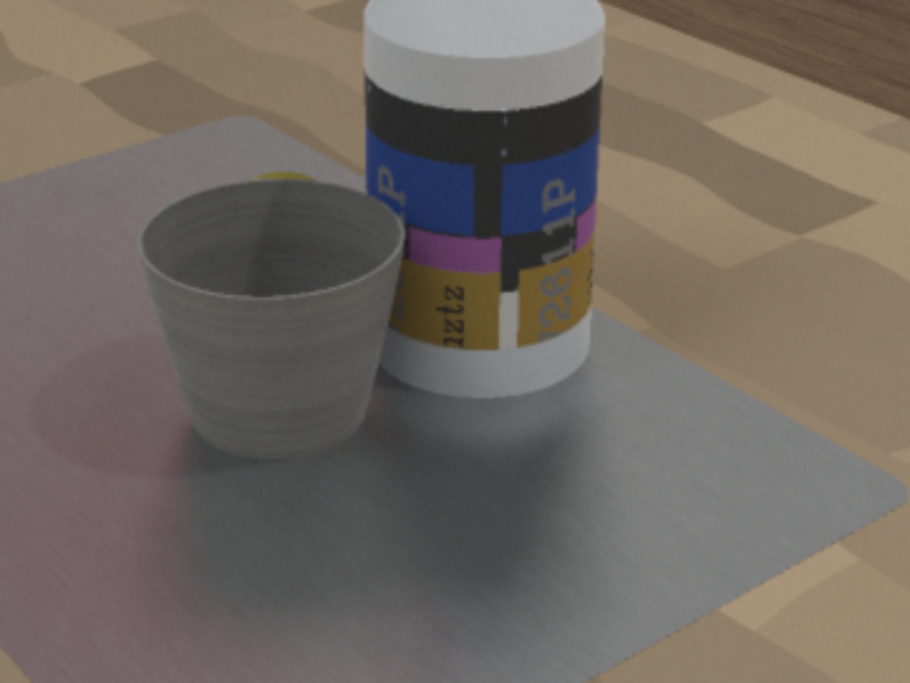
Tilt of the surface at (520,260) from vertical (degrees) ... 0°
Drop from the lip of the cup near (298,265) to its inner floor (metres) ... 0.050 metres
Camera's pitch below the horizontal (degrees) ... 30°
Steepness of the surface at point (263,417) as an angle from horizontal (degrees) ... 77°
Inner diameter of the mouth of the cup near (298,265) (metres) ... 0.066 metres
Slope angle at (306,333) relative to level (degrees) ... 80°
